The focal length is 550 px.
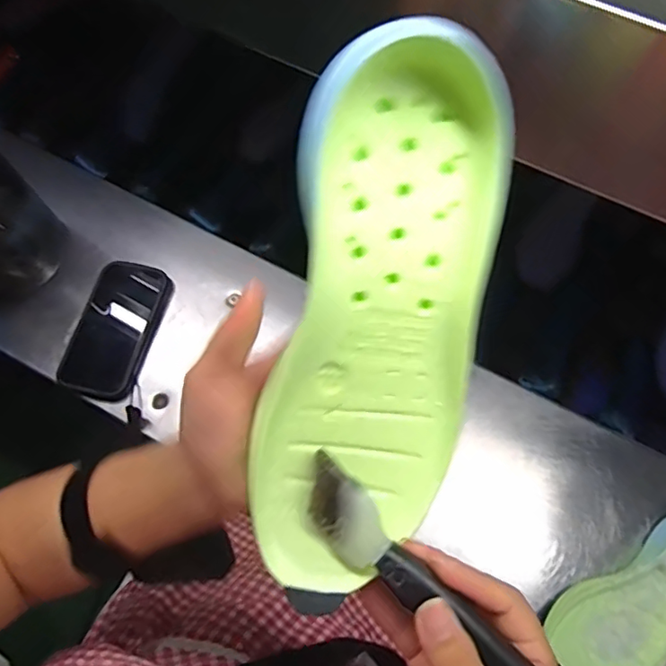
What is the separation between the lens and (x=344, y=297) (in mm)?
240

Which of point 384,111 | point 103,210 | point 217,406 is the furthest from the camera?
point 103,210

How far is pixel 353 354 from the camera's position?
249 millimetres

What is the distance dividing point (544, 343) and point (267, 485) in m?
0.482

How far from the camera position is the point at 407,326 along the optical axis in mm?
247

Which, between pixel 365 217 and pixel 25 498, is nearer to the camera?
pixel 365 217

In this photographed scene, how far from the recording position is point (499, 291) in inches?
25.24

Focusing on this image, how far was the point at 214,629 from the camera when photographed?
0.438m

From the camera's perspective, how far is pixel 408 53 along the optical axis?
0.202 m

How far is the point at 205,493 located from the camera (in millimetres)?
276

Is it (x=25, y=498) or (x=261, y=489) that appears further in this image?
(x=25, y=498)

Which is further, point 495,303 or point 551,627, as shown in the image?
point 495,303

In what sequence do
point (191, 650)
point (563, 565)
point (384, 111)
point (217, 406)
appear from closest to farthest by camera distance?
point (384, 111)
point (217, 406)
point (191, 650)
point (563, 565)

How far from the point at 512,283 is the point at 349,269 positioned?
17.68 inches

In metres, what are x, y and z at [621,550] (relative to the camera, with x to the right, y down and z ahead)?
(0.281, 0.211, 0.511)

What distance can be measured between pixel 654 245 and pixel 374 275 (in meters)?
0.482

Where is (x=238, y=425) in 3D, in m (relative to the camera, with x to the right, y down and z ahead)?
(-0.044, 0.043, 0.260)

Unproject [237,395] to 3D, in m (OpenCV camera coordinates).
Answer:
(-0.043, 0.029, 0.256)

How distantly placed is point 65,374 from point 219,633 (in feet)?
1.086

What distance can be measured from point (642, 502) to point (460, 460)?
0.598 ft

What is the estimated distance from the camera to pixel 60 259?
26.48 inches

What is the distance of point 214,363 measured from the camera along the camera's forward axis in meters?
0.247

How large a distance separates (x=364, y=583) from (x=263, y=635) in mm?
229
